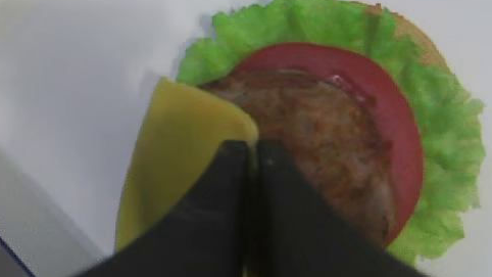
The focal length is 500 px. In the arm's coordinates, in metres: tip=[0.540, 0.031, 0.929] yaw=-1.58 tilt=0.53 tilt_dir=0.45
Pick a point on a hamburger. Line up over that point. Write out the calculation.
Hamburger: pixel (334, 121)
Spot straight below the gripper: (303, 155)
Gap right in the picture ~ 0.016 m
Gap up in the picture ~ 0.014 m
Picture right, in the arm's axes = (cos(yaw), sin(yaw)) = (cos(-1.58), sin(-1.58)) = (-0.009, -1.000)
Picture up, in the arm's axes = (-sin(yaw), cos(yaw)) = (1.000, -0.009)
Move = gap right * picture right + gap up * picture up = 0.016 * (-0.009, -1.000) + 0.014 * (1.000, -0.009) = (0.014, -0.016) m
Target = tip + move = (0.540, 0.031) + (0.014, -0.016) = (0.554, 0.015) m
Length of the move = sqrt(0.014**2 + (-0.016)**2) = 0.021 m
Lined up before the move (within 0.02 m)? 0.021 >= 0.02, so no
